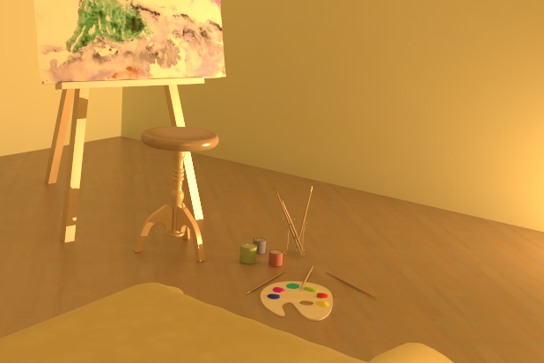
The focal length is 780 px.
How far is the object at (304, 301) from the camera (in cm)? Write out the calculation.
Opposite edges: (260, 295), (333, 303)
Physical size ≈ 29.4 cm
Size in pixels = sqrt((333 - 260)^2 + (303 - 295)^2) = 73 px
Depth = focal length * physical size / size in pixels = 780 * 29.4 / 73 = 314.1 cm
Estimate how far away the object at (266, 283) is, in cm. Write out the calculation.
Opposite edges: (246, 294), (281, 273)
Physical size ≈ 16.9 cm
Size in pixels = sqrt((281 - 246)^2 + (294 - 273)^2) = 41 px
Depth = focal length * physical size / size in pixels = 780 * 16.9 / 41 = 321.5 cm
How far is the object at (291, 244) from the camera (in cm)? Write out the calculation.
Opposite edges: (302, 225), (301, 256)
Physical size ≈ 14.4 cm
Size in pixels = sqrt((302 - 301)^2 + (256 - 225)^2) = 31 px
Depth = focal length * physical size / size in pixels = 780 * 14.4 / 31 = 362.3 cm
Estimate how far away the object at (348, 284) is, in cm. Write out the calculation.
Opposite edges: (325, 271), (376, 297)
Physical size ≈ 24.2 cm
Size in pixels = sqrt((376 - 325)^2 + (297 - 271)^2) = 57 px
Depth = focal length * physical size / size in pixels = 780 * 24.2 / 57 = 331.2 cm
